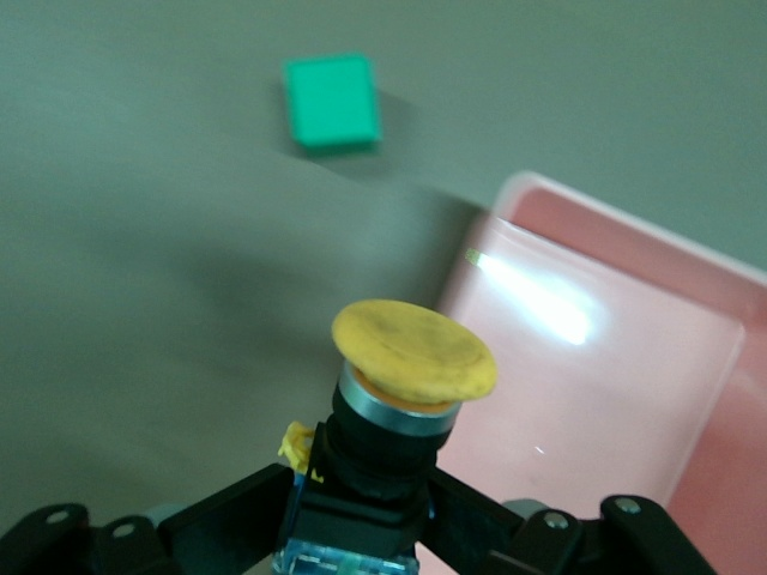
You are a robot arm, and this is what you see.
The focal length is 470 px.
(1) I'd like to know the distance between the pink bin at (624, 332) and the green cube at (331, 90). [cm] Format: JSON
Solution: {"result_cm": 26.7}
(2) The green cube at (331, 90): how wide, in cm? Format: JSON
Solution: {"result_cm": 5.3}
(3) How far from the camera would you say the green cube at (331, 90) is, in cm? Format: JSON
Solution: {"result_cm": 27.8}
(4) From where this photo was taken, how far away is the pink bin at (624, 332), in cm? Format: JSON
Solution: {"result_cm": 34.2}
